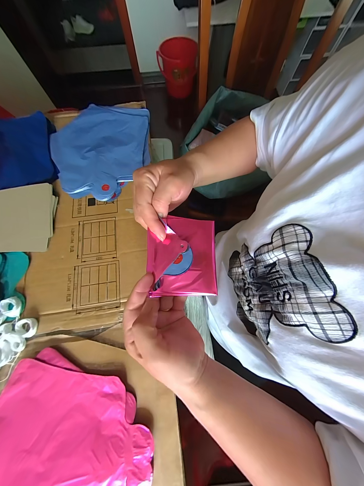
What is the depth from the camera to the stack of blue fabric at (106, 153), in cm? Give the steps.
Opposite edges: (50, 153), (149, 153)
Actual size across the line of sight ≈ 22.4 cm
Size in the image = 149 − 50 = 99 px
Focal length ≈ 170 px
Distance from the camera = focal length × actual size ÷ size in the image = 170 × 22.4 ÷ 99 = 38.5 cm
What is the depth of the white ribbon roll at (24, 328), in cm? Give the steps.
Opposite edges: (14, 327), (37, 327)
Actual size across the line of sight ≈ 3.8 cm
Size in the image = 37 − 14 = 23 px
Distance from the camera = focal length × actual size ÷ size in the image = 170 × 3.8 ÷ 23 = 28.1 cm
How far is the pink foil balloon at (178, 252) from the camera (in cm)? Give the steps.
Opposite edges: (180, 217), (180, 296)
Actual size across the line of sight ≈ 9.7 cm
Size in the image = 296 − 217 = 79 px
Distance from the camera = focal length × actual size ÷ size in the image = 170 × 9.7 ÷ 79 = 20.9 cm
